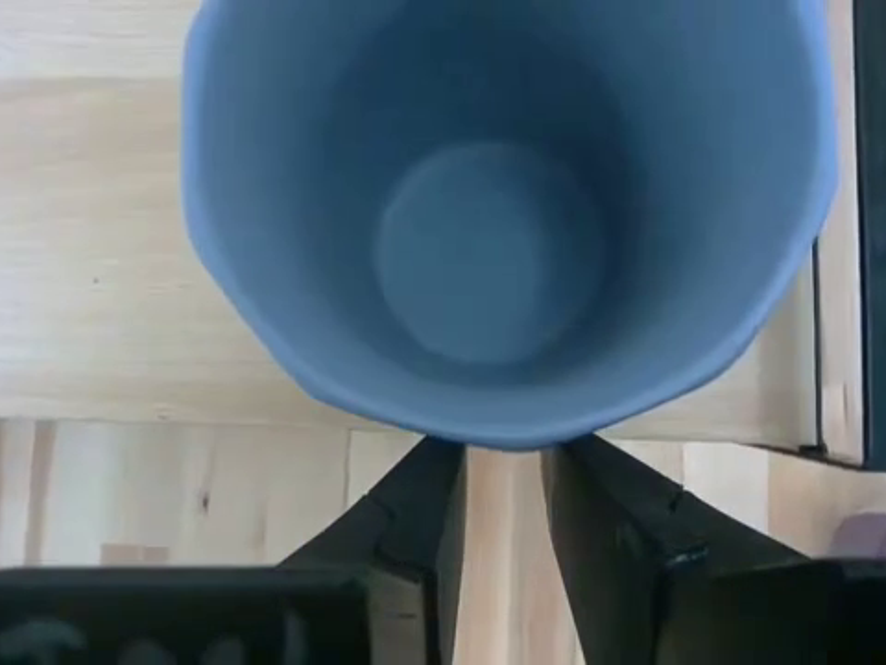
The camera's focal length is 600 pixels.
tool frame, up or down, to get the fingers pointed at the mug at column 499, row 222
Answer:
Up
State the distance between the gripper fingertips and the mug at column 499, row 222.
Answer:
About 6.5 cm
